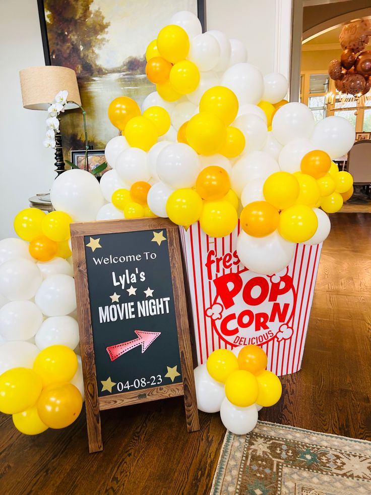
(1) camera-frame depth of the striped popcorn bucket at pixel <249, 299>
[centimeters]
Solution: Close to 274.2 cm.
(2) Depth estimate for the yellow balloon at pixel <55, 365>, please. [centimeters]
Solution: Its depth is about 240.4 cm.
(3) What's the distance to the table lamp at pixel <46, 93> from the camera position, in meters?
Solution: I'd say 3.925 m.
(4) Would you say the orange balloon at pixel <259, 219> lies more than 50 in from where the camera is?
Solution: yep
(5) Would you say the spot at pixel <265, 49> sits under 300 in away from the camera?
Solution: yep
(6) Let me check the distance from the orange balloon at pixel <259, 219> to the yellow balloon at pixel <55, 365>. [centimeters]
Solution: 112.9 cm or so.
